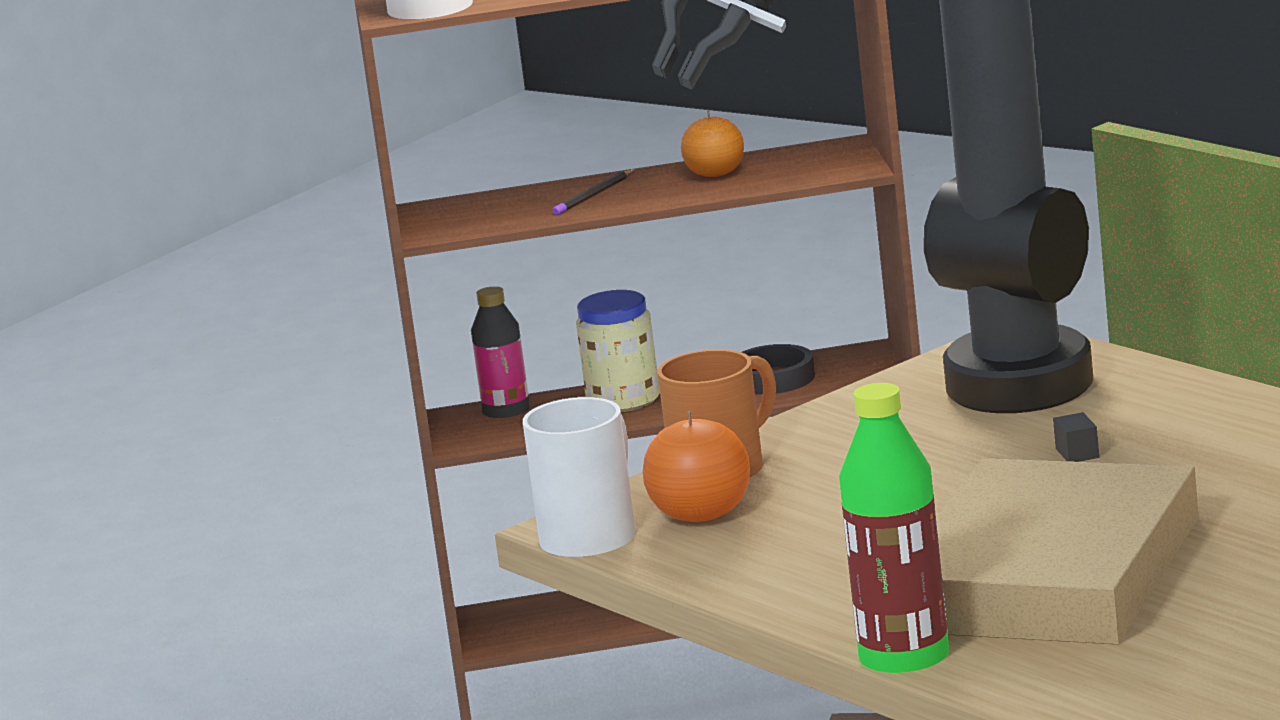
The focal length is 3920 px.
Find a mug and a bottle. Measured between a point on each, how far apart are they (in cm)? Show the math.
Mug: at (579, 476), depth ≈ 284.2 cm
Bottle: at (892, 540), depth ≈ 257.9 cm
Difference in the image plane ≈ 21.3 cm
Depth difference = 284.2 - 257.9 = 26.3 cm
Distance = sqrt(difference in the image plane^2 + depth difference^2) = sqrt(21.3^2 + 26.3^2) = 33.8 cm
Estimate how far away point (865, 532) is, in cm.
258.2
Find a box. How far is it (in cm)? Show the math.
Location: (1060, 546)
Edge pixels: (939, 547), (1173, 556)
Span in pixels = sqrt((1173 - 939)^2 + (556 - 547)^2) = 234 px
Physical span ≈ 16.4 cm
Distance from the camera = focal length * physical span / span in pixels = 3920 * 16.4 / 234 = 274.7 cm
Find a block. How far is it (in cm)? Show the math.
Location: (1076, 437)
Edge pixels: (1074, 414), (1078, 461)
Span in pixels = sqrt((1078 - 1074)^2 + (461 - 414)^2) = 47 px
Physical span ≈ 3.7 cm
Distance from the camera = focal length * physical span / span in pixels = 3920 * 3.7 / 47 = 308.6 cm
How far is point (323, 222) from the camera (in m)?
6.705
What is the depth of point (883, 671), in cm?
261.6
